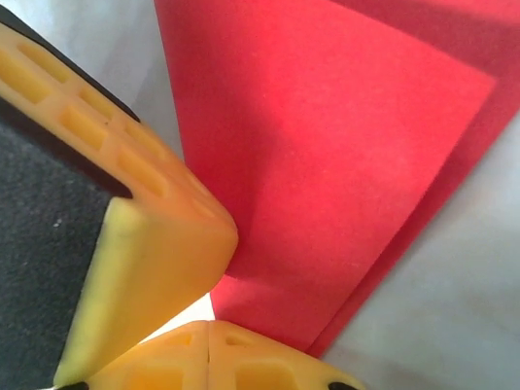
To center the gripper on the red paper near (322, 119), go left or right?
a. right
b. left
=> a
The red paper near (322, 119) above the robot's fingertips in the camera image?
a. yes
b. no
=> a
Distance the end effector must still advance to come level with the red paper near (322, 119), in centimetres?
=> 1.0 centimetres
